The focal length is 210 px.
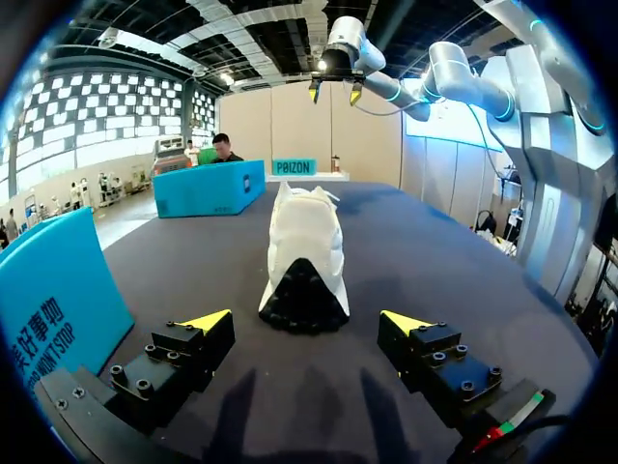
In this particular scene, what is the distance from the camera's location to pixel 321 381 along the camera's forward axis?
0.13m

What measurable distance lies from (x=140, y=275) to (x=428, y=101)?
1.07 metres

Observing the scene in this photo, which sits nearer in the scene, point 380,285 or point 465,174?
point 380,285

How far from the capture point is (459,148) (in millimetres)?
1859

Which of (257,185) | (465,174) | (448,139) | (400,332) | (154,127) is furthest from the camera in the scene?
(154,127)

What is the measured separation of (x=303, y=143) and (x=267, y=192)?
171.5 cm

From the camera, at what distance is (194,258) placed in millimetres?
311

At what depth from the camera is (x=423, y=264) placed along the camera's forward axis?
0.29 meters

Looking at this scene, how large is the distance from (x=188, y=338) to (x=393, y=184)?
2443mm

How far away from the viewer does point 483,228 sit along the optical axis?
188.8 cm

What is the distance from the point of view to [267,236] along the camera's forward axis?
1.311 ft

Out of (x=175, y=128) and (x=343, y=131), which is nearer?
(x=343, y=131)

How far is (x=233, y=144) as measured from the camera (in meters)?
2.44

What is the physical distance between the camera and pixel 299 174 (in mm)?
1891

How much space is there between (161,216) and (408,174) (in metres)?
2.35

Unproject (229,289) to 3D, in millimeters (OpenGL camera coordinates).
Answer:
(-99, -67, -240)

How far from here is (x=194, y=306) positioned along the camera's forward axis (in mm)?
204

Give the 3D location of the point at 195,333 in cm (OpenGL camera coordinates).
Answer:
(-4.4, -3.8, -6.6)

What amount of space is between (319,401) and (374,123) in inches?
95.50

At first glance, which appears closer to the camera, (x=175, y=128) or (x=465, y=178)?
(x=465, y=178)

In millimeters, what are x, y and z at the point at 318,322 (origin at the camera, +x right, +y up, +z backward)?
(10, -79, -177)

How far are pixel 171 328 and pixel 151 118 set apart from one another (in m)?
7.34

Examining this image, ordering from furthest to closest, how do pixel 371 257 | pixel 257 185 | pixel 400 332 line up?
pixel 257 185
pixel 371 257
pixel 400 332
